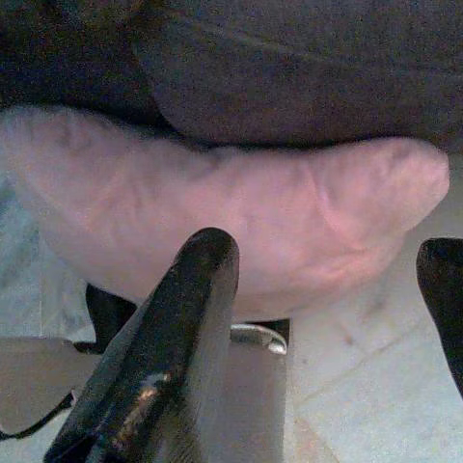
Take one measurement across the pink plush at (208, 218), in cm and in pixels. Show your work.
True size ~ 35.3 cm
Opposite edges: (23, 201), (403, 236)
Size in pixels = sqrt((403 - 23)**2 + (236 - 201)**2) = 382 px
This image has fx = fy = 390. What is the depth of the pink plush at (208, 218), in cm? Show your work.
Depth = focal length * true size / size in pixels = 390 * 35.3 / 382 = 36.0 cm
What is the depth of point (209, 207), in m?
0.32
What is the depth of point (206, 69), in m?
0.24
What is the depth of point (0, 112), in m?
0.33
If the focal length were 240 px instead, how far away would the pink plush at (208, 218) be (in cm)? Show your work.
Depth = focal length * true size / size in pixels = 240 * 35.3 / 382 = 22.2 cm
